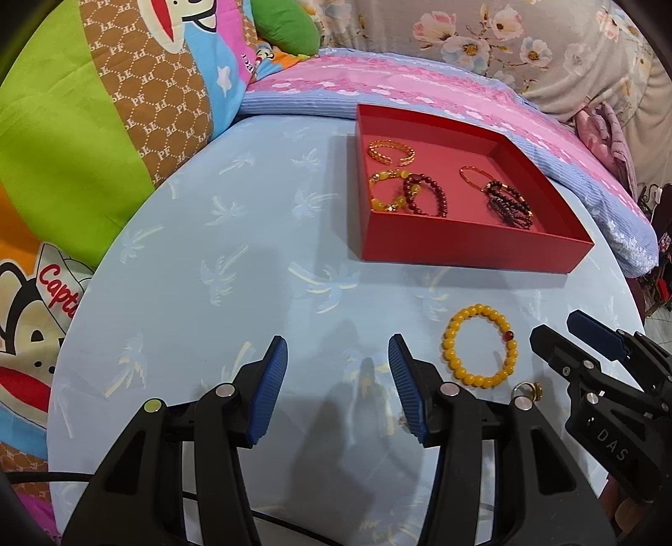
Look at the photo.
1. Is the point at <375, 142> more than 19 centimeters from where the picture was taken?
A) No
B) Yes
B)
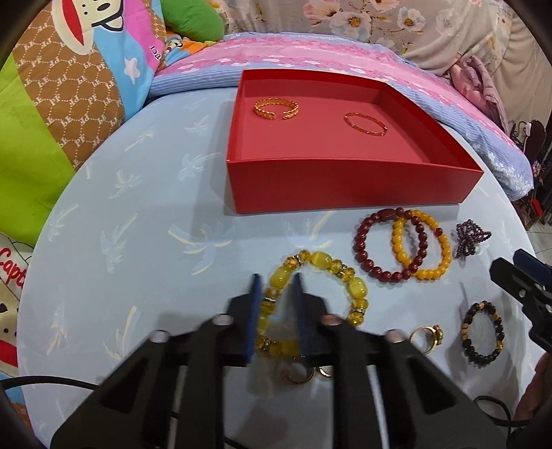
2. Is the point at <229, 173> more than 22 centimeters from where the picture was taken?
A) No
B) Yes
A)
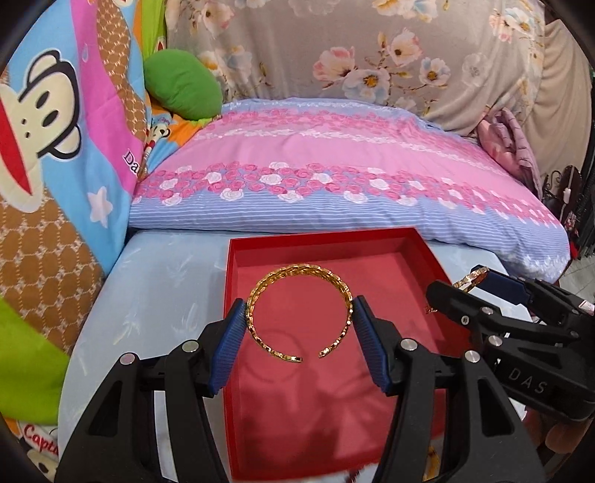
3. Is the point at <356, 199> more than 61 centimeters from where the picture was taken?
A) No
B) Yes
A)
